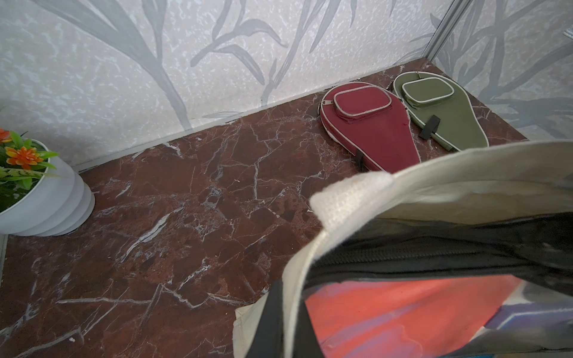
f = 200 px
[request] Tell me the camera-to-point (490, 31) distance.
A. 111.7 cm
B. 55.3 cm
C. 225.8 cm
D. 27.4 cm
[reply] B.
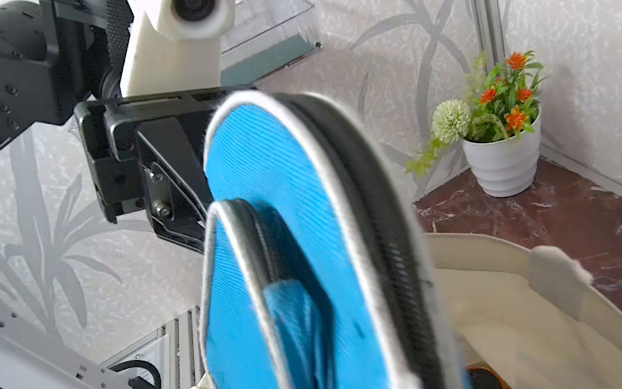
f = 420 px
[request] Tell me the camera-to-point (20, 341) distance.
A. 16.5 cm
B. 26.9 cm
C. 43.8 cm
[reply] C.
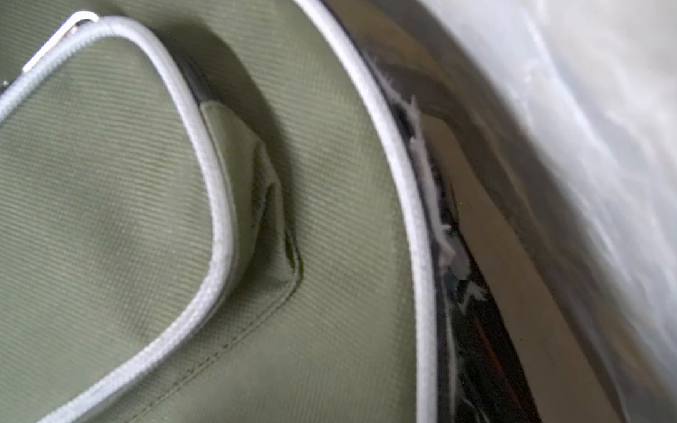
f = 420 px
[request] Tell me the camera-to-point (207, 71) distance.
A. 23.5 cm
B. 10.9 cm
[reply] B.
